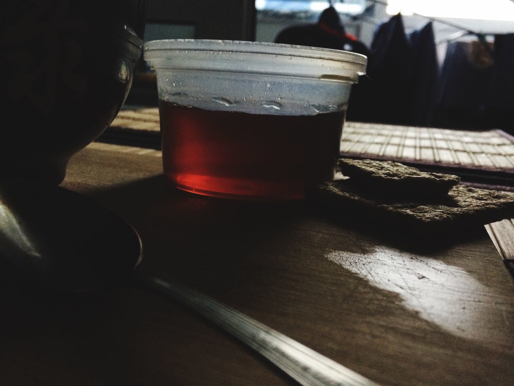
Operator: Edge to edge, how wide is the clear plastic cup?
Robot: Looks like 79 millimeters.
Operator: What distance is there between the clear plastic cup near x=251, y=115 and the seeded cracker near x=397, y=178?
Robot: I get 68 millimeters.
